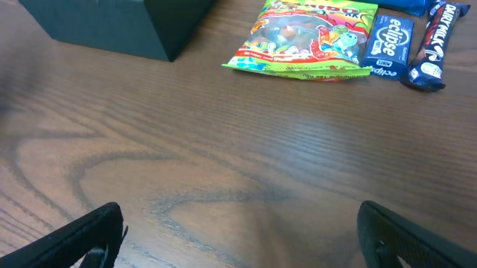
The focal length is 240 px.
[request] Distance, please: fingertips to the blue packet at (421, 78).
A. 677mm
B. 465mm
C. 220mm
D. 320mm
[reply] C. 220mm
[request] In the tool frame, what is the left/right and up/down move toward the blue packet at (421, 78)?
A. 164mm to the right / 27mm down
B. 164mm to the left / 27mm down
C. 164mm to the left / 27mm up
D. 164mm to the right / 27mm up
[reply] D. 164mm to the right / 27mm up
